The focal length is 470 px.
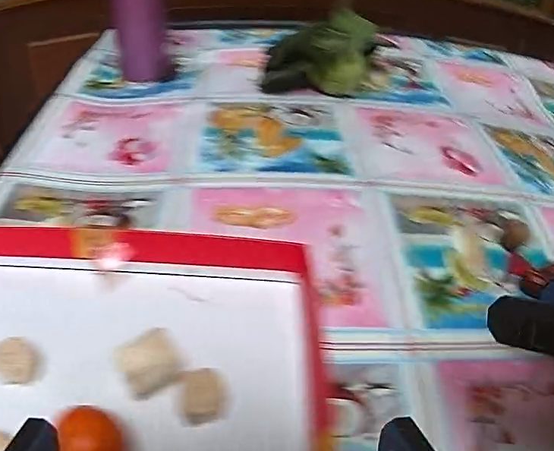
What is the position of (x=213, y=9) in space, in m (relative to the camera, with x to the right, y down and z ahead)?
(-0.152, -0.590, 1.164)

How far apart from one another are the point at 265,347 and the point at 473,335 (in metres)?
0.123

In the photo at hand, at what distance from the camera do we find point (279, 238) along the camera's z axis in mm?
298

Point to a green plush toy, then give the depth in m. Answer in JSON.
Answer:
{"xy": [332, 52], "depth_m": 0.425}

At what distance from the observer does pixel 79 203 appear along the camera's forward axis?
0.314 meters

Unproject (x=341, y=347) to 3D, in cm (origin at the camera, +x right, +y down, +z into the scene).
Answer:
(3.5, 6.3, 23.7)

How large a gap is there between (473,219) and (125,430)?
10.90 inches

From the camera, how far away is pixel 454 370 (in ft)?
0.751

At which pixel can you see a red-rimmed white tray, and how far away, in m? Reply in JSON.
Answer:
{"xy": [100, 246], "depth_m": 0.237}

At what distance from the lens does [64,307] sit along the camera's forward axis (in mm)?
231

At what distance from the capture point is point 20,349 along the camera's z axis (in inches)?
7.55

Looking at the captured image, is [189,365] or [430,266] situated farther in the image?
[430,266]

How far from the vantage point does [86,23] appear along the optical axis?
113.4 cm

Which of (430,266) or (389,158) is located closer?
(430,266)

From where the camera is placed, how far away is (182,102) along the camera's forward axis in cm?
44.4

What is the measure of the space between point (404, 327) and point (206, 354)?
0.363 ft

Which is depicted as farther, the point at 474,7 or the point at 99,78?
the point at 474,7

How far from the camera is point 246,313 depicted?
0.802 ft

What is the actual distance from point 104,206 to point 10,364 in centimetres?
15.1
